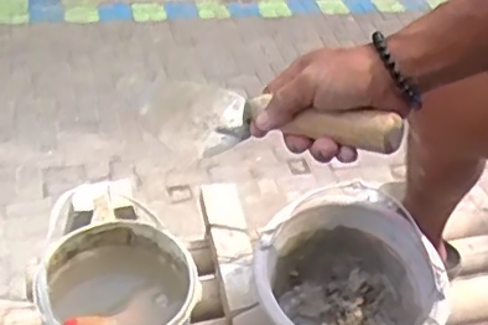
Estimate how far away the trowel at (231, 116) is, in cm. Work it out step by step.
Endpoints: (139, 109), (398, 149)
True span: about 21.7 cm
Span in pixels = sqrt((398 - 139)^2 + (149 - 109)^2) = 262 px
Focal length: about 720 px
Depth = focal length * true span / span in pixels = 720 * 21.7 / 262 = 59.6 cm
